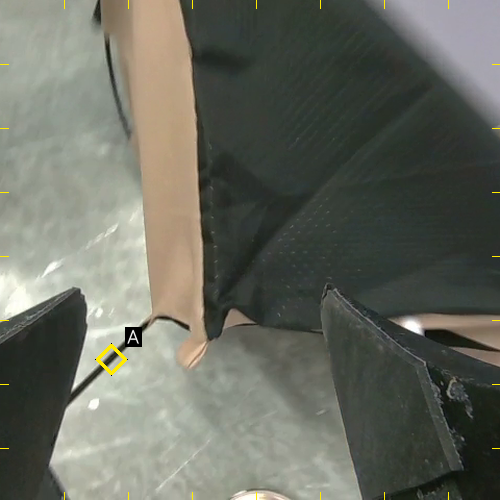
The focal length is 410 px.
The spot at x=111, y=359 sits 376 mm from the gripper's fingertips.
